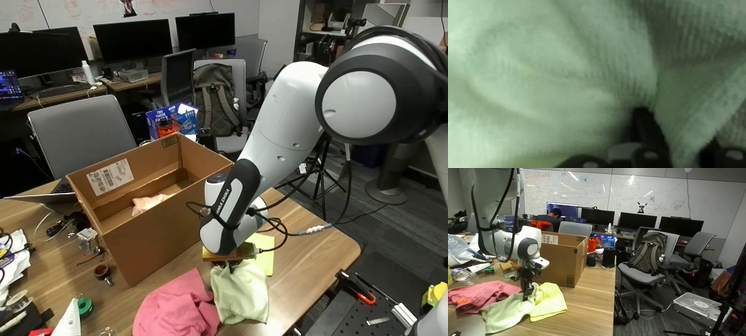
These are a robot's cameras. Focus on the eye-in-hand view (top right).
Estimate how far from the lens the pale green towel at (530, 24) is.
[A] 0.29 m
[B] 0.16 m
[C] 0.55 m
[B]
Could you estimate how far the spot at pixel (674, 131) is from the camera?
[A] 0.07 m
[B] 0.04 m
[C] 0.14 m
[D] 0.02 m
[C]
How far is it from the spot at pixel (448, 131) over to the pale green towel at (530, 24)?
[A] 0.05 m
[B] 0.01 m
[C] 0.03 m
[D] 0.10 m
[A]
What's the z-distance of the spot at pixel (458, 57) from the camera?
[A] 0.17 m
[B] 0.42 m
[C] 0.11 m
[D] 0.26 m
[A]
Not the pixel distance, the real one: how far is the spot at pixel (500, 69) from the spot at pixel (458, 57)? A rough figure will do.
0.02 m
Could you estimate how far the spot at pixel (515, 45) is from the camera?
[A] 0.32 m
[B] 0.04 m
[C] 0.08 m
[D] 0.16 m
[D]
